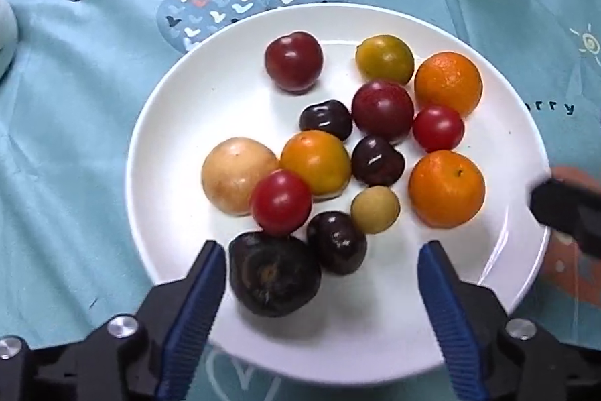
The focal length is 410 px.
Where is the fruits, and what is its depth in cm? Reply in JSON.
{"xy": [355, 153], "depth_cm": 23.8}
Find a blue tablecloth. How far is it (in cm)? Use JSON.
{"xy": [53, 119], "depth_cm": 27.0}
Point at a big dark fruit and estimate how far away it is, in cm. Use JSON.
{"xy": [274, 273], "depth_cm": 19.4}
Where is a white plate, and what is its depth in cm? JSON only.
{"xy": [172, 133], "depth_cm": 24.7}
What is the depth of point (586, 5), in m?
0.356
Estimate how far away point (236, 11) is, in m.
0.341
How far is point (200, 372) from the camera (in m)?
0.189
